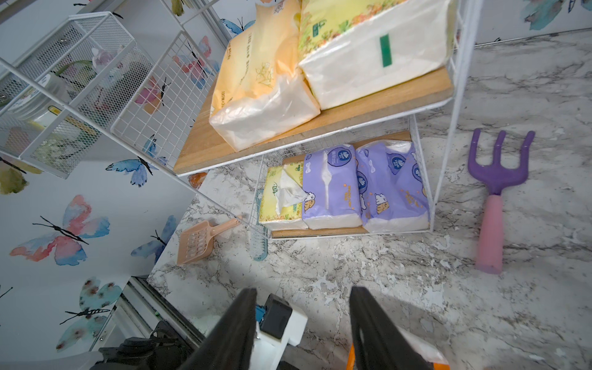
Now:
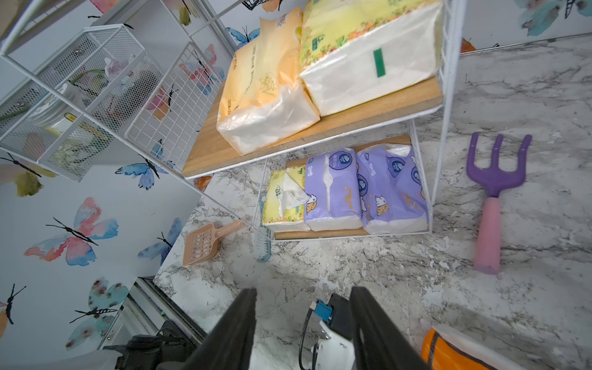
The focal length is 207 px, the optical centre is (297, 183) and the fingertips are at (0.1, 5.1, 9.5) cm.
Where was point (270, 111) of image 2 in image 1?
[267, 104]
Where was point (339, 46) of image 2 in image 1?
[342, 31]
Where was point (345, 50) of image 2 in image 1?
[349, 36]
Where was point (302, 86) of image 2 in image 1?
[302, 77]
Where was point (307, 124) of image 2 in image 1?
[307, 118]
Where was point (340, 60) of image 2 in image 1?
[343, 47]
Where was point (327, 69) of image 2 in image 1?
[329, 57]
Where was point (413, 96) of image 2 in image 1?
[420, 88]
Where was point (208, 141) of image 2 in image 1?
[202, 137]
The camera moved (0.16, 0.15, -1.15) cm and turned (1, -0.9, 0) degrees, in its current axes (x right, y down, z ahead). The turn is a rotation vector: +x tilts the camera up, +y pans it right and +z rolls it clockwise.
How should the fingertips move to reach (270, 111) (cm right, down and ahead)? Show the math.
Match in image 1: (267, 104)
Lens distortion: small
Corrected for the turn = (267, 104) rotated by (-1, 0.9, 0) degrees = (270, 108)
Parallax in y = 108 − 111 = -3 px, too small to triangulate
Depth ≈ 17.4 cm
Right of the camera ≈ -2.2 cm
Down from the camera ≈ -5.6 cm
Offset = (right, down, depth) − fingertips = (-2.2, -5.6, 17.4) − (0.1, 5.1, 9.5) = (-2.3, -10.7, 7.9) cm
Between the fingers? no
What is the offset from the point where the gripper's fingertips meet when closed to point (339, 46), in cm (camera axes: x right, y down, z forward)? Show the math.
Match in image 1: (342, 31)
Lens distortion: small
Corrected for the turn = (342, 31) rotated by (-1, 0.9, 0) degrees = (345, 36)
Parallax in y = 36 − 46 = -10 px
Pixels from centre = 36 − 183 = -147 px
Depth = (focal length × move down − pixels from centre × move ahead) ÷ parallax = (207 × 0.15 − (-147) × (-1.15)) ÷ (-10) = (31.05 − 169.05) ÷ (-10) = -138 ÷ (-10) = 13.8 cm
Right of the camera ≈ 2.8 cm
Down from the camera ≈ -8.6 cm
Offset = (right, down, depth) − fingertips = (2.8, -8.6, 13.8) − (0.1, 5.1, 9.5) = (2.7, -13.7, 4.3) cm
Between the fingers? no
